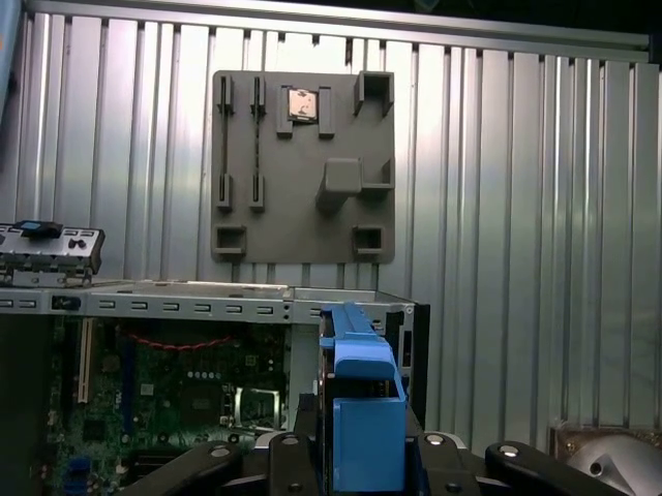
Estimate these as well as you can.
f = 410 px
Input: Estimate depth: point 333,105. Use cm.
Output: about 46.4 cm
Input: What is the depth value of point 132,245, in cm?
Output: about 45.6 cm
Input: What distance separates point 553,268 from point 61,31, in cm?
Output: about 63.5 cm
